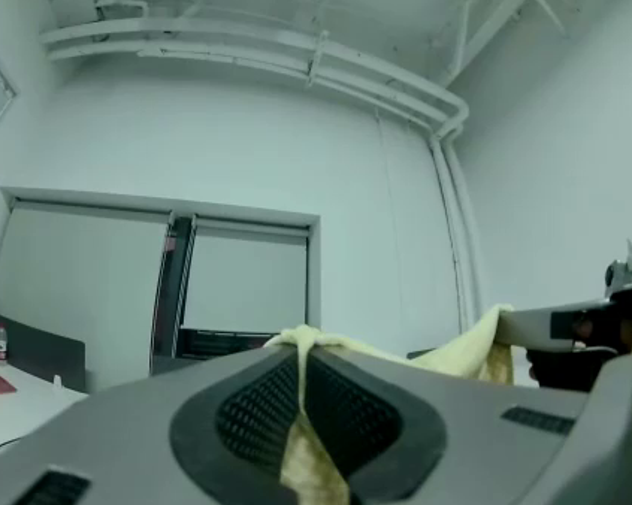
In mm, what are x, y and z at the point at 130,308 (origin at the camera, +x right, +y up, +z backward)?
(-954, -310, -954)

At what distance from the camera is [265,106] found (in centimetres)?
135.9

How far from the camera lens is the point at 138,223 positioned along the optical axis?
1.057 m

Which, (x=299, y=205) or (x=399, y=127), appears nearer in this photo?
(x=299, y=205)

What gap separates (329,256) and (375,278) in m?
0.306

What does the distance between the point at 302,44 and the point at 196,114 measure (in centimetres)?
81.3

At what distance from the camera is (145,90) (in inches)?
43.47

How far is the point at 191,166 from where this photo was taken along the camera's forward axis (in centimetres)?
110.0

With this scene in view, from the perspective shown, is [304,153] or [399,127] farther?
[399,127]

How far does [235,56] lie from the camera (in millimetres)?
1102

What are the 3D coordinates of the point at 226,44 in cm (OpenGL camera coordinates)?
(-58.3, 139.0, -108.5)

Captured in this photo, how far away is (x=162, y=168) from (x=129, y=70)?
1.093 meters

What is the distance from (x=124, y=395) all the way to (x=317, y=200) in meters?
1.285

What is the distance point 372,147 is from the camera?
156.3 cm

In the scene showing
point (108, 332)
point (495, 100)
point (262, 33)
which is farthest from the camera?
point (495, 100)

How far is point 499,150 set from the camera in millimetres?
1460

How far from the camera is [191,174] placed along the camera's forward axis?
1.092m
